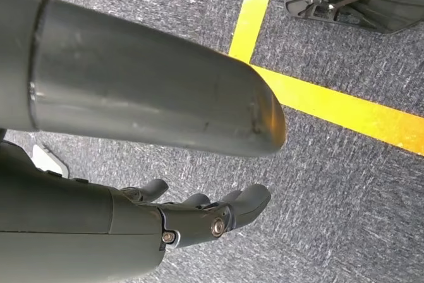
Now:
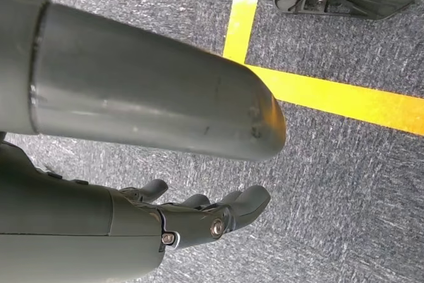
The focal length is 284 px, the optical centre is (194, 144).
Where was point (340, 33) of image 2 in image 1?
[347, 43]
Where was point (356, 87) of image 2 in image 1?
[357, 99]
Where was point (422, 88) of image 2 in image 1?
[421, 107]
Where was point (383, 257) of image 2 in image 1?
[365, 266]
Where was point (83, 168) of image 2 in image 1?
[81, 150]
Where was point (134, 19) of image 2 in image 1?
[144, 6]
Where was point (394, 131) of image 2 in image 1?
[389, 146]
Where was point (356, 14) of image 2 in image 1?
[364, 26]
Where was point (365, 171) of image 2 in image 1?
[357, 182]
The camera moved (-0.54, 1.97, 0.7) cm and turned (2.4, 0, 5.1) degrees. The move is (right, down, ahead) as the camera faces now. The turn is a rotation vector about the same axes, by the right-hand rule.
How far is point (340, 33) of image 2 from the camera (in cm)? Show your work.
In image 1: (347, 43)
Lens distortion: small
Without the rotation = (347, 43) rotated by (-2.4, 0, -5.1) degrees = (336, 43)
Shift in y = 43 - 33 = 10 px
Pixels from centre = 43 - 144 = -101 px
Depth = (focal length · move down - pixels from centre · move ahead) / shift = (284 · 1.97 - (-101) · 0.7) / 10 = (559.48 - (-70.7)) / 10 = 630.18 / 10 = 63.0 cm
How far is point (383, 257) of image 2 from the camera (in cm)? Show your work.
In image 1: (365, 266)
Lens distortion: small
Without the rotation = (365, 266) rotated by (-2.4, 0, -5.1) degrees = (379, 264)
Shift in y = 264 - 257 = 7 px, too small to triangulate
Depth ≈ 63.5 cm
